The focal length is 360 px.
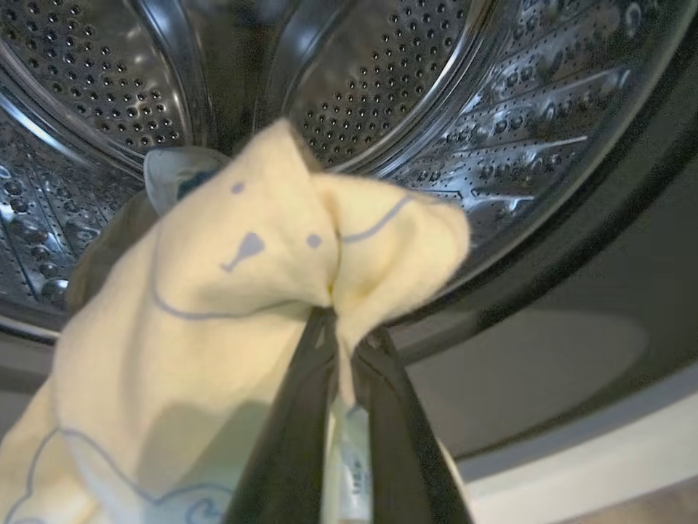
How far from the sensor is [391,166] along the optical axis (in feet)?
1.37

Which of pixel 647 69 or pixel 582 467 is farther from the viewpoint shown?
pixel 582 467

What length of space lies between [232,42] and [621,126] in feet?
1.17

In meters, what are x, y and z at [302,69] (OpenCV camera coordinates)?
(-0.052, -0.215, 0.388)

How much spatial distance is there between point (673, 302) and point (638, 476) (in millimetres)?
116

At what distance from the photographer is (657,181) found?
0.390 feet

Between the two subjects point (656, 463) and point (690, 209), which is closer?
point (690, 209)

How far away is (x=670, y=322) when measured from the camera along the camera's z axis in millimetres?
106

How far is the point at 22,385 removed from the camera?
0.14m

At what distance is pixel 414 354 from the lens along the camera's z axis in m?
0.18

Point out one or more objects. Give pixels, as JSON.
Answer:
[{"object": "steel drum", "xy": [28, 145]}]

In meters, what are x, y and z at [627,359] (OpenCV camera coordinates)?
(0.090, 0.031, 0.113)

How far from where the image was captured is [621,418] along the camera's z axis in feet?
0.39

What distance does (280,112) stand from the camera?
1.364ft

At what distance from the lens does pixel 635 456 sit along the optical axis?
16.3 cm

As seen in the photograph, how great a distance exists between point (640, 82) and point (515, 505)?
0.686ft

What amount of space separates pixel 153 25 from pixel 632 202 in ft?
1.32
